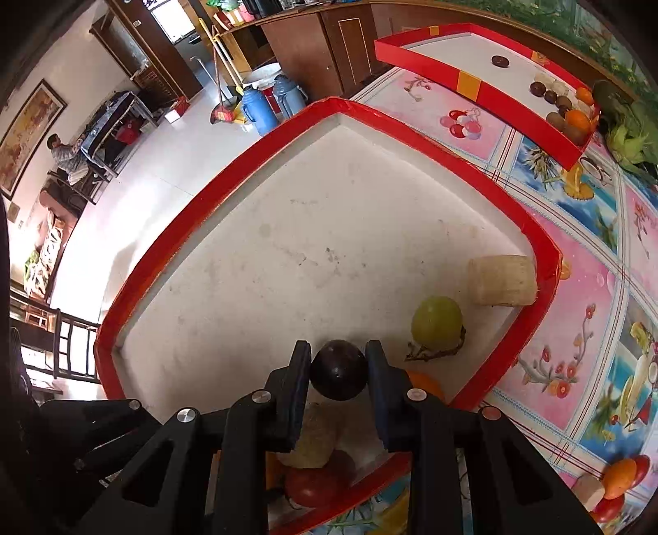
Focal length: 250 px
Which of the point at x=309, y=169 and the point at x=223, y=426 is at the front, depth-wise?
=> The point at x=223, y=426
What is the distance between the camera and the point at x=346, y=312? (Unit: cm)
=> ~14.2 cm
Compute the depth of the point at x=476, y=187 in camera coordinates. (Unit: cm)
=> ~13.2 cm
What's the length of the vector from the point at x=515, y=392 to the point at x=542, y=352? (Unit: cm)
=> ~3.0 cm
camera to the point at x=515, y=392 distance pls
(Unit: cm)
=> ~11.2 cm
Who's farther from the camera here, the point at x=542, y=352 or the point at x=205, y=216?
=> The point at x=205, y=216
